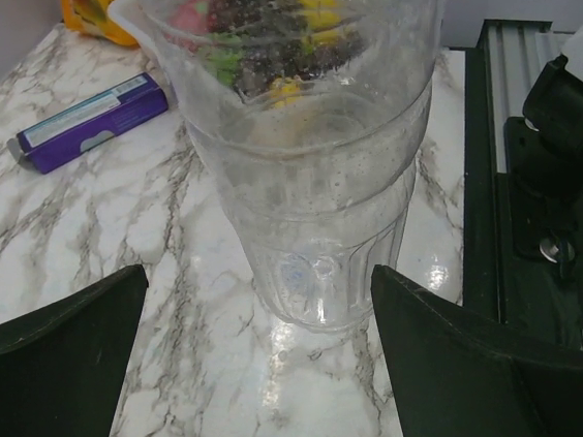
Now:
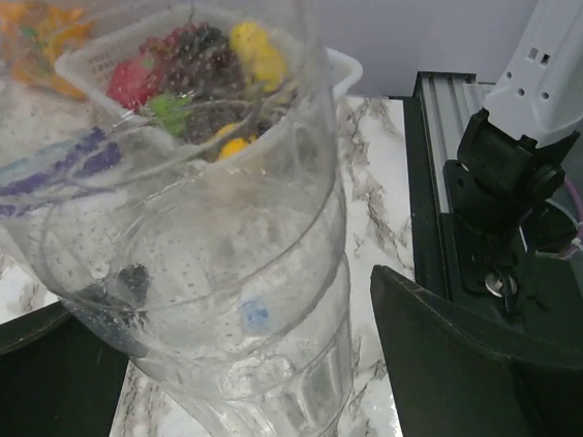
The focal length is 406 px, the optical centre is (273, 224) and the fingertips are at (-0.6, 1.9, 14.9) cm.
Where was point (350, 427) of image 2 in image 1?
[386, 378]
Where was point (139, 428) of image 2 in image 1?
[184, 361]
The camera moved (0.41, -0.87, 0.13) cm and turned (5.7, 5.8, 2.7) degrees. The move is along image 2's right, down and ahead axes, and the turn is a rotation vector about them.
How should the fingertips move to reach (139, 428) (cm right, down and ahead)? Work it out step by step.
In image 1: (184, 361)
Lens distortion: small, but the shift is too small to rely on once the turn is undone
Depth ≈ 34.1 cm
Right of the camera ≈ -11.4 cm
Down from the camera ≈ 17.3 cm
Offset = (right, down, depth) − fingertips = (-11.4, 17.3, 34.1) − (-0.6, 1.9, 14.9) = (-10.8, 15.4, 19.2) cm
If I closed now, would that point be between the fingertips? no
